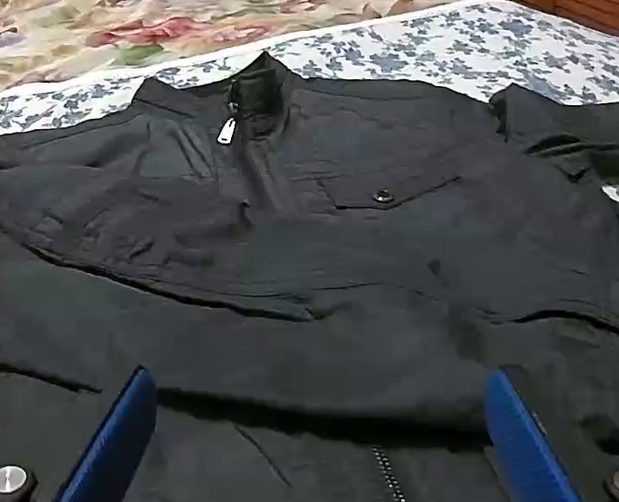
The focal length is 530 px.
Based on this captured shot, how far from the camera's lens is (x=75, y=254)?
0.302 meters

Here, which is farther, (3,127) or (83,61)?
(83,61)

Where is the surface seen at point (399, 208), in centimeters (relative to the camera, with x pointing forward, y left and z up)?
(37.0, -6.3, 2.9)

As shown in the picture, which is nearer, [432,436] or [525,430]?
[525,430]

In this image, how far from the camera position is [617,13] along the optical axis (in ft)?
2.629

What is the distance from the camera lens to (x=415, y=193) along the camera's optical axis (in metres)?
0.384

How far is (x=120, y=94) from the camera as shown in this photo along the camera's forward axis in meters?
0.577

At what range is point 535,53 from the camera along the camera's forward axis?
2.048ft

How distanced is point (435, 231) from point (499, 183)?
0.081 meters

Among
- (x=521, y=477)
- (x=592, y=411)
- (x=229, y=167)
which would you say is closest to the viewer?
(x=521, y=477)

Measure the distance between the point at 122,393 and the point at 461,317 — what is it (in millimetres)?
214

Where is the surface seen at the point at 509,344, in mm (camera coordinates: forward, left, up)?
(257, -102, -48)

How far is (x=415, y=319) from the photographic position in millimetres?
274

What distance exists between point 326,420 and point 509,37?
0.640 metres

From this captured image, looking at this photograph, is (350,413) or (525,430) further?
(350,413)

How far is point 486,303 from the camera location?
28.4cm

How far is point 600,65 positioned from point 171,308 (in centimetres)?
61.6

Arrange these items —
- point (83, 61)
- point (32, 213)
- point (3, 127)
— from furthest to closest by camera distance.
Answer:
1. point (83, 61)
2. point (3, 127)
3. point (32, 213)

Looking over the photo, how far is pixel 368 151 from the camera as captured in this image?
0.435m

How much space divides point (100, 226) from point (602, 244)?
0.328 metres

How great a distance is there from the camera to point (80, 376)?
23.5cm

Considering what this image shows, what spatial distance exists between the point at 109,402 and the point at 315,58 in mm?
611

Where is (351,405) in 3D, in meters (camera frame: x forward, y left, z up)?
(0.226, -0.018, -0.068)
